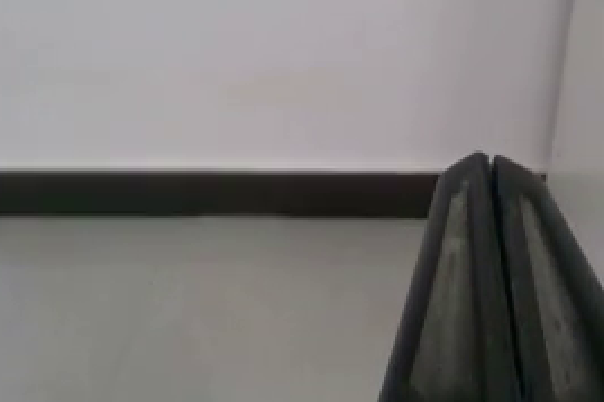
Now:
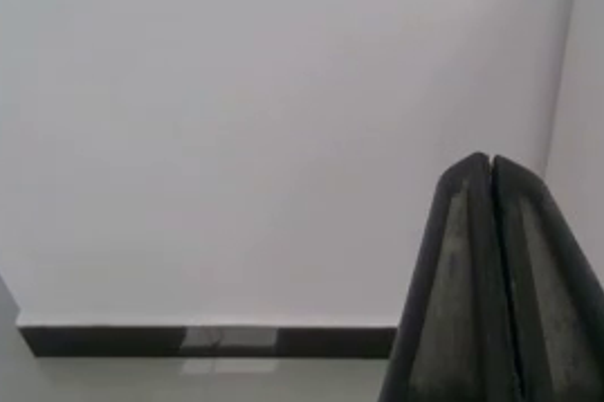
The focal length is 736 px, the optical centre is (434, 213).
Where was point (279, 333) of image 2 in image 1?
[244, 179]
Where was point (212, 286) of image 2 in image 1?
[156, 114]
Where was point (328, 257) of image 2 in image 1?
[293, 67]
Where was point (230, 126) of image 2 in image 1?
out of view
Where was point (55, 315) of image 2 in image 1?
out of view
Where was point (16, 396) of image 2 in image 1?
out of view
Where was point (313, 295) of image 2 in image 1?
[280, 125]
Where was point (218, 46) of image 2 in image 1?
out of view
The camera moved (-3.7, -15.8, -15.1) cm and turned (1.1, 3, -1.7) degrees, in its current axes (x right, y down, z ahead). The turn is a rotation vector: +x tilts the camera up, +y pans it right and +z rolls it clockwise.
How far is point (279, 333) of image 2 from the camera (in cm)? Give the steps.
Match in image 1: (244, 179)
Lens distortion: small
Without the rotation = (244, 179) rotated by (-1.1, -3, 1.7) degrees = (203, 186)
Shift in y = 186 - 333 = -147 px
Pixels from centre = 186 - 213 = -27 px
Depth = (focal length * move down - pixels from centre * move ahead) / shift = (736 * (-15.8) - (-27) * (-15.1)) / (-147) = (-11628.8 - 407.7) / (-147) = -12036.5 / (-147) = 81.9 cm
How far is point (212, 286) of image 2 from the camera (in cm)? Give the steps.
Match in image 1: (156, 114)
Lens distortion: small
Without the rotation = (156, 114) rotated by (-1.1, -3, 1.7) degrees = (115, 117)
Shift in y = 117 - 286 = -169 px
Pixels from centre = 117 - 213 = -96 px
Depth = (focal length * move down - pixels from centre * move ahead) / shift = (736 * (-15.8) - (-96) * (-15.1)) / (-169) = (-11628.8 - 1449.6) / (-169) = -13078.4 / (-169) = 77.4 cm
